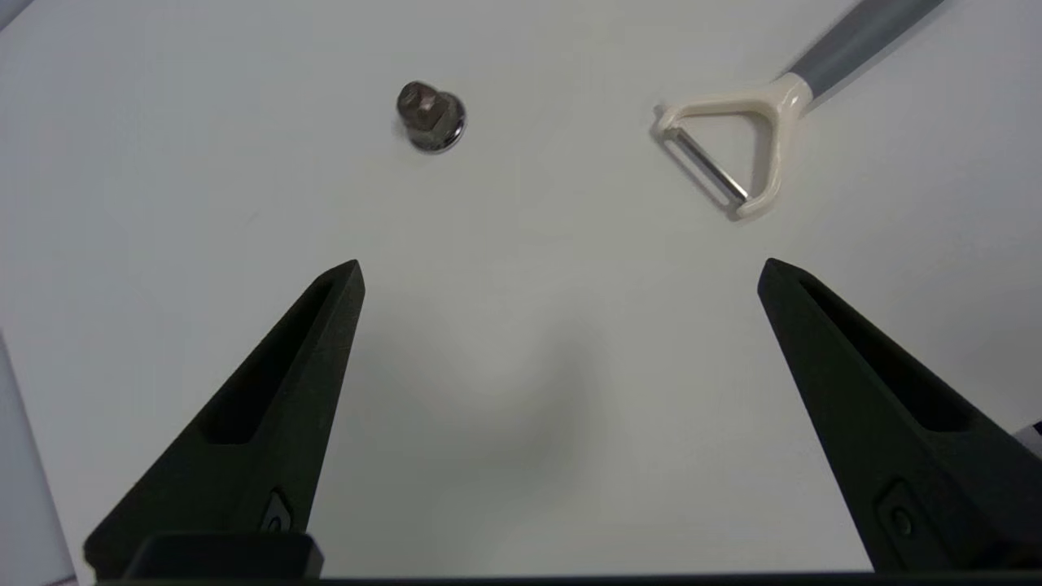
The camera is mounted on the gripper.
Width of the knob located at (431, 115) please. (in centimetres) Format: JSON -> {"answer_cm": 4}
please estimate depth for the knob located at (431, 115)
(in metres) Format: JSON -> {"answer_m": 0.27}
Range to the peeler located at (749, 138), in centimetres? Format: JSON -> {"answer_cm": 25}
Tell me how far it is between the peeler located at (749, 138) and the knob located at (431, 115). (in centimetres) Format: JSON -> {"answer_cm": 16}
